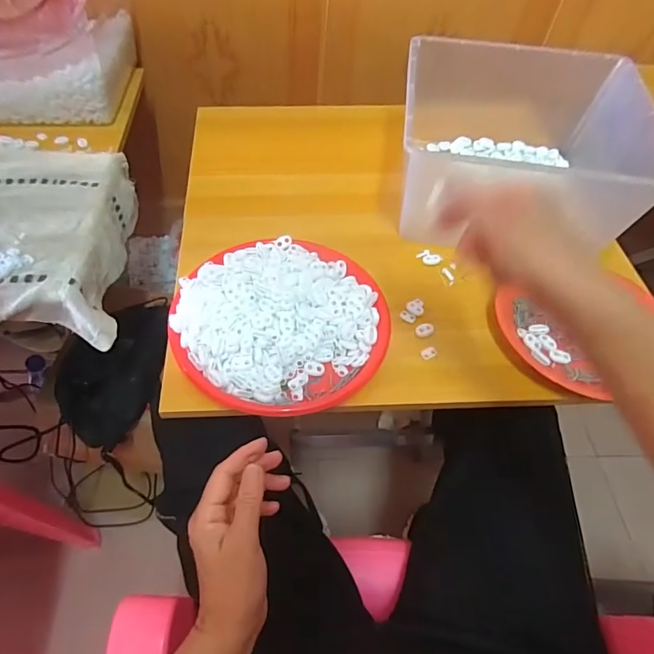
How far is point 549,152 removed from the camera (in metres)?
0.740

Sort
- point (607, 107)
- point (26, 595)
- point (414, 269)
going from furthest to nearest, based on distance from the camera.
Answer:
point (26, 595) > point (607, 107) > point (414, 269)

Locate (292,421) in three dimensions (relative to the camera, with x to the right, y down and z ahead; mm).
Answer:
(-73, 192, 889)

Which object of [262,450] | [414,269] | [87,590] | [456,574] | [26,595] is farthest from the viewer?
[26,595]

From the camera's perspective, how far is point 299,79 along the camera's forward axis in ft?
3.096

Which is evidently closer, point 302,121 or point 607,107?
point 607,107

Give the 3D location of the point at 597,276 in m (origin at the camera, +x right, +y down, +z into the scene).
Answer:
(0.169, -0.031, 0.301)

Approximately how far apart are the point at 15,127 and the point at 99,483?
66.4 centimetres

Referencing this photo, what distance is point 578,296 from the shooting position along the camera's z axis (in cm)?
31.0

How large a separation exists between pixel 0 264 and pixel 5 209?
0.362 ft

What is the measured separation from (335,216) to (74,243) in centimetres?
36.2

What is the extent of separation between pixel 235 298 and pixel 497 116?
0.548 metres

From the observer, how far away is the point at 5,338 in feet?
3.201

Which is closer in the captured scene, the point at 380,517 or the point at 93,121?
the point at 93,121

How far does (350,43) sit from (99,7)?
1.515 feet

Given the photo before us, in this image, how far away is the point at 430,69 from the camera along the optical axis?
2.260 ft

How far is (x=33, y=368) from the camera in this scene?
0.761 metres

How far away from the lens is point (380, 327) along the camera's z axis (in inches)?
19.96

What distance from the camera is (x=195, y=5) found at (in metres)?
0.807

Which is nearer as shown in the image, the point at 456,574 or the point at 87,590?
the point at 456,574

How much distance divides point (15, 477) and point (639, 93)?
3.925ft

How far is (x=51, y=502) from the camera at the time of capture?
0.868 m

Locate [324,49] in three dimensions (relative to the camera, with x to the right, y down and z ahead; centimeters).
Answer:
(-0.8, -54.5, 90.6)
